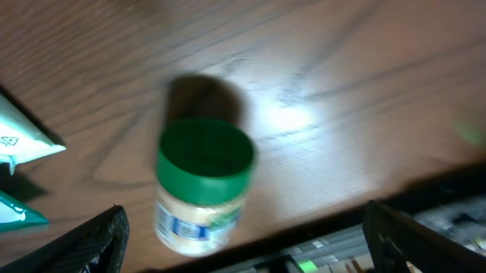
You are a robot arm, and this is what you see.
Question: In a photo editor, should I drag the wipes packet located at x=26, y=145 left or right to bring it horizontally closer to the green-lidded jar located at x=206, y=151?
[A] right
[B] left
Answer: [A] right

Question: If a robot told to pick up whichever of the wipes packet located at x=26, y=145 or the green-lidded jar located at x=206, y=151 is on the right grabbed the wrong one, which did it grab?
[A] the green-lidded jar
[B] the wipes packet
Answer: [B] the wipes packet

